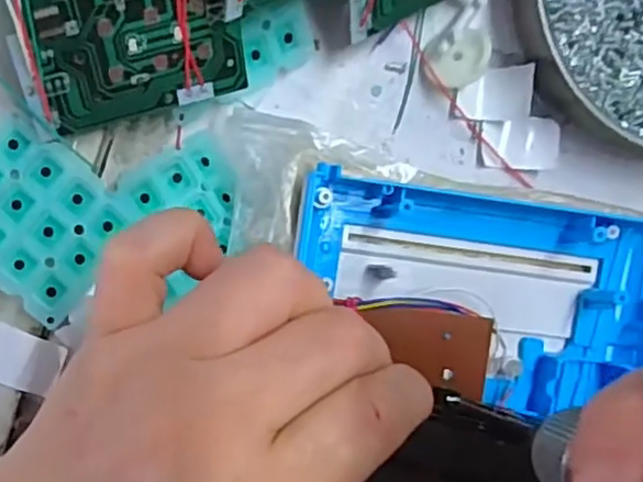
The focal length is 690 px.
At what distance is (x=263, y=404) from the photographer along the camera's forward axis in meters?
0.16

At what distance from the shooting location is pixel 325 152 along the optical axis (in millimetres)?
249

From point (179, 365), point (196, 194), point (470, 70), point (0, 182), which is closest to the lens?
point (179, 365)

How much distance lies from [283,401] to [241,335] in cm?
1.9

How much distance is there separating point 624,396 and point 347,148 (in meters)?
0.15

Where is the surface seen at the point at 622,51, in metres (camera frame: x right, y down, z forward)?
(0.113, -0.071, 0.306)

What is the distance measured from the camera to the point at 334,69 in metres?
0.28

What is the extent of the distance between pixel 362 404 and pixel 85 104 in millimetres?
136

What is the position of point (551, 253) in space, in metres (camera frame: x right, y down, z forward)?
(0.078, 0.006, 0.263)

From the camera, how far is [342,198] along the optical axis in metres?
0.24

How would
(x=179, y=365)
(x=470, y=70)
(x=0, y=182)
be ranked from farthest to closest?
(x=470, y=70) > (x=0, y=182) > (x=179, y=365)

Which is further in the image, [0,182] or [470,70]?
[470,70]

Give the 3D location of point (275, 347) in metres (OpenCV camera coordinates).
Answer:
(-0.012, 0.026, 0.164)

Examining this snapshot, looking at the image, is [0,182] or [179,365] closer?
[179,365]

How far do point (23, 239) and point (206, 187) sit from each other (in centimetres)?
6.8

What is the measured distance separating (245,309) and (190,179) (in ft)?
0.32

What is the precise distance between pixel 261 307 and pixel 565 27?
0.617 ft

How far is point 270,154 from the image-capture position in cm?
23.9

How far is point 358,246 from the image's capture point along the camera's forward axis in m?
0.24

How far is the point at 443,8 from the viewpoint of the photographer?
290 mm

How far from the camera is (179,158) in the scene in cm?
24.8

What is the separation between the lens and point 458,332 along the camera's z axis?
0.809 ft

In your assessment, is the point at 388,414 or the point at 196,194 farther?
the point at 196,194
